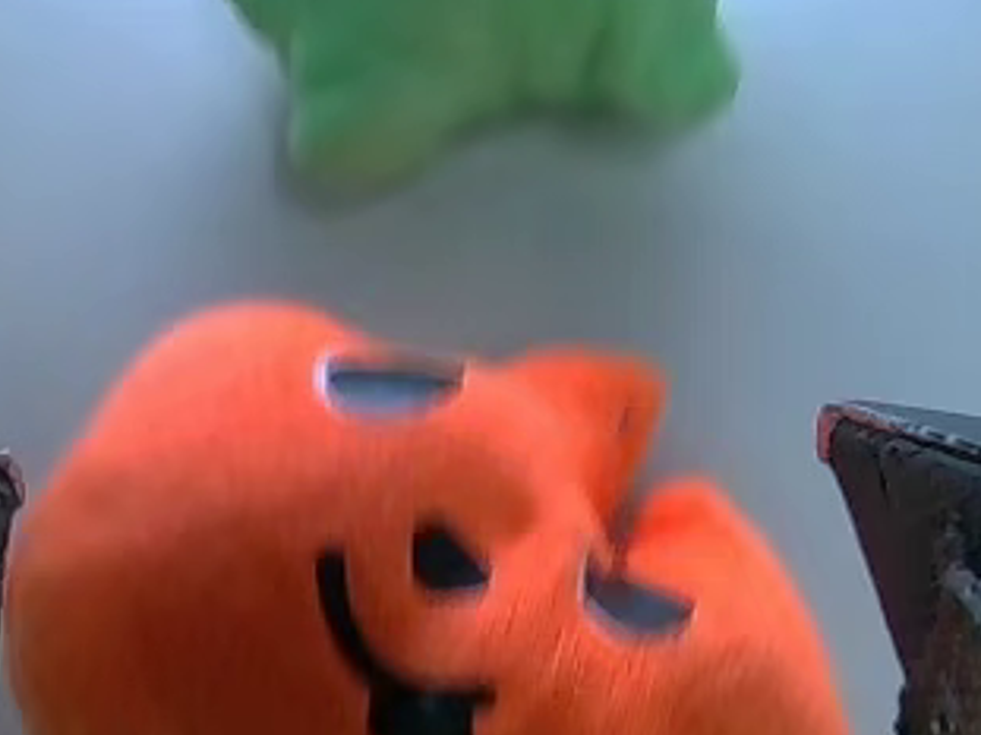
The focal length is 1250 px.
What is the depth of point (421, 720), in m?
0.11
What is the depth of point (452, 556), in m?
0.12
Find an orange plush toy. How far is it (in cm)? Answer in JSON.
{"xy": [421, 651], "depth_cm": 11.4}
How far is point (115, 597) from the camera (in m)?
0.12
